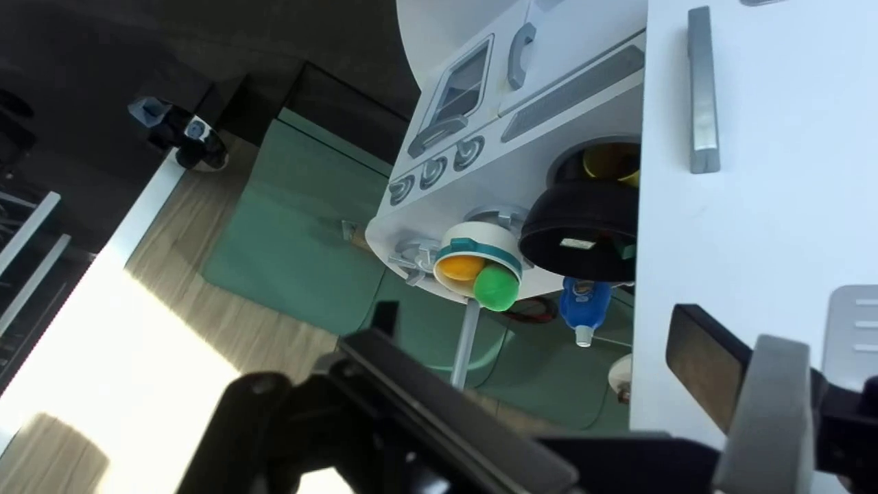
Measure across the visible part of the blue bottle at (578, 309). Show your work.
Physical size ≈ 7.1 cm
Edge pixels: (559, 303), (605, 318)
Apparent size = sqrt((605 - 559)^2 + (318 - 303)^2) = 48 px
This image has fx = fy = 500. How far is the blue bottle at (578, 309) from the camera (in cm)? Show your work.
Depth = focal length * physical size / apparent size = 500 * 7.1 / 48 = 74.0 cm
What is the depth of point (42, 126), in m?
2.710
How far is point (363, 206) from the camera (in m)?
2.385
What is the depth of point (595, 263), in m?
0.655
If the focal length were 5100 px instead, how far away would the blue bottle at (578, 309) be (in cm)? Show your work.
Depth = focal length * physical size / apparent size = 5100 * 7.1 / 48 = 754.4 cm
